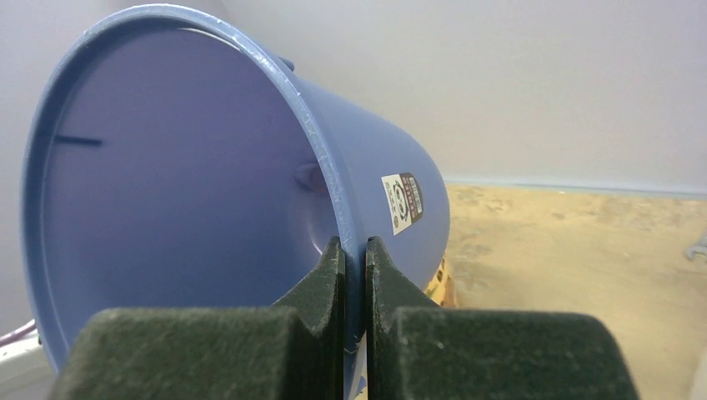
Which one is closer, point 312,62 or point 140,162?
point 140,162

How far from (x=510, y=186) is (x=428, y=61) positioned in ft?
1.087

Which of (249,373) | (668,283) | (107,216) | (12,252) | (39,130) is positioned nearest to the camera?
(249,373)

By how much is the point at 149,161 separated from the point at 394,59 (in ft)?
2.057

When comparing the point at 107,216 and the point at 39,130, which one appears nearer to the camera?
the point at 39,130

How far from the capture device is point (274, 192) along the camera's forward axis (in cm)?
29.1

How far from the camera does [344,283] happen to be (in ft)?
0.309

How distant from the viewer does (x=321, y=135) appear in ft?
0.405

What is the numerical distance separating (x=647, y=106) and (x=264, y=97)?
0.648 m

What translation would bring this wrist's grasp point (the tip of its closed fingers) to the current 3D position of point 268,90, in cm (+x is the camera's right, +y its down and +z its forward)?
(-5.8, -9.0, 8.3)

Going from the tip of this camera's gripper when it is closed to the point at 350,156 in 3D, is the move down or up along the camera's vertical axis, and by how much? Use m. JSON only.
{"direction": "up", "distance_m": 0.033}

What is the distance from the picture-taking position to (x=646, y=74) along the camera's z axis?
1.834 ft

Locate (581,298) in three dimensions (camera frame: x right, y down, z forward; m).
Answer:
(0.355, 0.149, 0.576)

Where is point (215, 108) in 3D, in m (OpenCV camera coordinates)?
(-0.097, -0.065, 0.242)

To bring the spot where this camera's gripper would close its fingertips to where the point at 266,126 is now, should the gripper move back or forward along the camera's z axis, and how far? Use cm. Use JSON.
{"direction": "forward", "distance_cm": 10.8}

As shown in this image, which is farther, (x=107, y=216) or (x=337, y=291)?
(x=107, y=216)

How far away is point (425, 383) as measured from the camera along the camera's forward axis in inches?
1.21

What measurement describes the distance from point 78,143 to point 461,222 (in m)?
0.694

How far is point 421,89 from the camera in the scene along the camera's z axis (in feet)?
2.583

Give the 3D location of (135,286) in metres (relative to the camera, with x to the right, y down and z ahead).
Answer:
(-0.165, 0.059, 0.263)

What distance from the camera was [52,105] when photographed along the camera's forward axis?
0.688 feet

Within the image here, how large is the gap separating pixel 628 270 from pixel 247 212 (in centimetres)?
60.6

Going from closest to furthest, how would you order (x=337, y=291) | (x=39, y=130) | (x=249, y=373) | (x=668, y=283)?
(x=249, y=373), (x=337, y=291), (x=39, y=130), (x=668, y=283)

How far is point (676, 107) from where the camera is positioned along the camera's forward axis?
0.570m

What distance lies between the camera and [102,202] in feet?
0.818

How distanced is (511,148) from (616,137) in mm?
188

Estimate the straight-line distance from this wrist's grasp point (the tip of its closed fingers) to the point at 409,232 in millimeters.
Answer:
31
